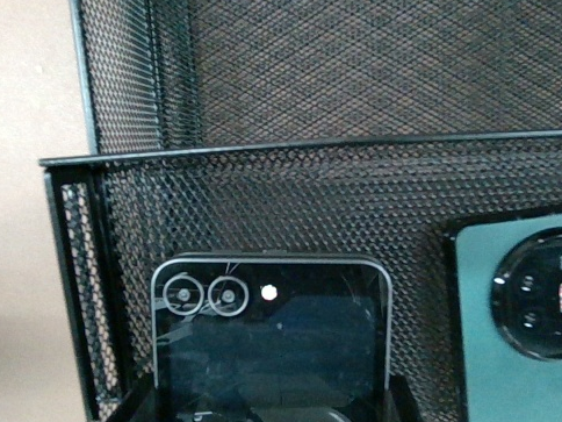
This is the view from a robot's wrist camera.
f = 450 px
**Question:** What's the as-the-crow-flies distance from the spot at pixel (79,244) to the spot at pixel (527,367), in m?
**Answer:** 0.159 m

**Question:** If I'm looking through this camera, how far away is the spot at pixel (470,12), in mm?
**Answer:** 261 mm

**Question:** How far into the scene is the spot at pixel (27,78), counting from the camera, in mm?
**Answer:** 290 mm

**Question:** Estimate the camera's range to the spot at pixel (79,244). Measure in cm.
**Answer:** 15.3 cm

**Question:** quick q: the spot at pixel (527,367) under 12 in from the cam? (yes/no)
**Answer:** Yes

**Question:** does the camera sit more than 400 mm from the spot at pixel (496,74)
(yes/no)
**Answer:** No

